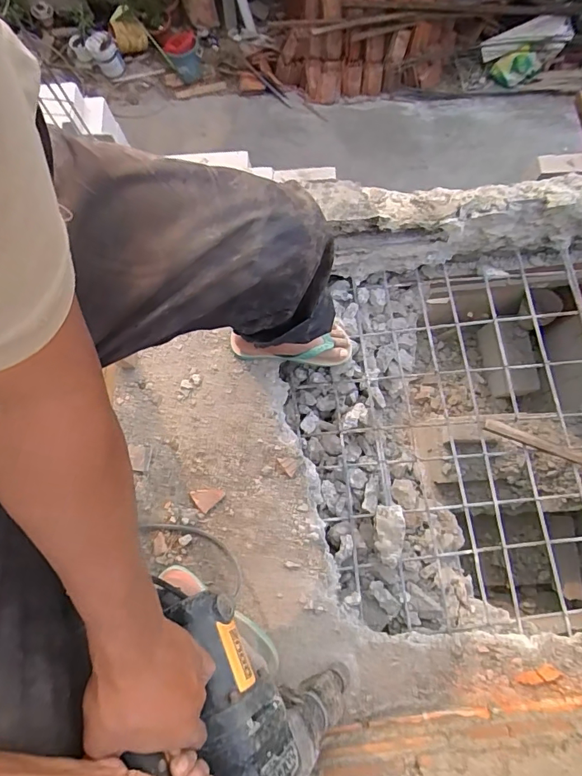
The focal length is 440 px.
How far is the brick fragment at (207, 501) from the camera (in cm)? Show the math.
Opposite edges: (189, 495), (225, 495)
Physical size ~ 7.4 cm
Apparent size = 225 - 189 = 36 px
Depth = focal length * physical size / apparent size = 440 * 7.4 / 36 = 90.4 cm
